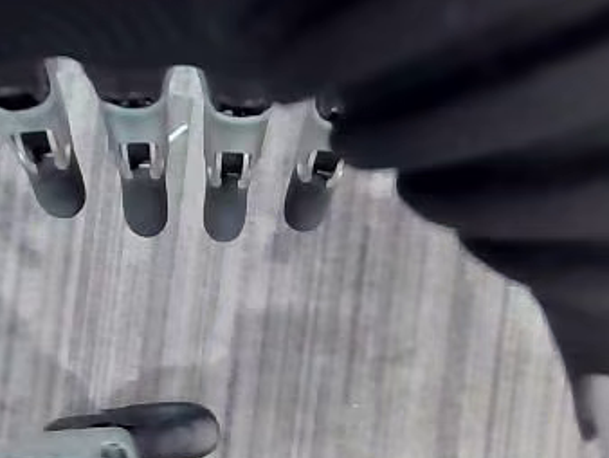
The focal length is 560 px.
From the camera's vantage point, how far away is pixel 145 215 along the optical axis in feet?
0.562

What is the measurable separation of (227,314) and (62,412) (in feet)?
0.662

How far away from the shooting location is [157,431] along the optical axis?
516 mm

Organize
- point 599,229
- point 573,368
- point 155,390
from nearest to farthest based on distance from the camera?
point 599,229 < point 573,368 < point 155,390

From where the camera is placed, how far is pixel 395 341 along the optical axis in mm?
644

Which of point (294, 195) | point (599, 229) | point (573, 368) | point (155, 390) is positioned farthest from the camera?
point (155, 390)

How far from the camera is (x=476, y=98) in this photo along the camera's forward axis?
2.74 inches

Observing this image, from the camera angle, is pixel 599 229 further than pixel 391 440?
No

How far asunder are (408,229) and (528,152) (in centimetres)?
59.9

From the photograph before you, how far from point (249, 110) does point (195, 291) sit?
47.5cm

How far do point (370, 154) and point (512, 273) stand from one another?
0.031 meters

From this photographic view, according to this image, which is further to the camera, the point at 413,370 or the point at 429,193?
the point at 413,370

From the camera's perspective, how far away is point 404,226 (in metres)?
0.665

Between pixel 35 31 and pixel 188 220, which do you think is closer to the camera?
pixel 35 31

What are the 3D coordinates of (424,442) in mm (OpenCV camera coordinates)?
(137, 241, 633)

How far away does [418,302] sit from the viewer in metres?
0.659

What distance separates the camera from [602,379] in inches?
3.97

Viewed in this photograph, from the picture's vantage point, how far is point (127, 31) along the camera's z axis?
0.078 m

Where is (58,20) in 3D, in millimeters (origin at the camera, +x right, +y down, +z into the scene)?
(-33, -27, 77)

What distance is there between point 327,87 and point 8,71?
0.052m

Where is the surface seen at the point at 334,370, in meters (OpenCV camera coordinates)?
(0.035, 0.156, 0.620)

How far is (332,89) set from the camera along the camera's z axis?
78 mm

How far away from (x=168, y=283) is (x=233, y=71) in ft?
1.709
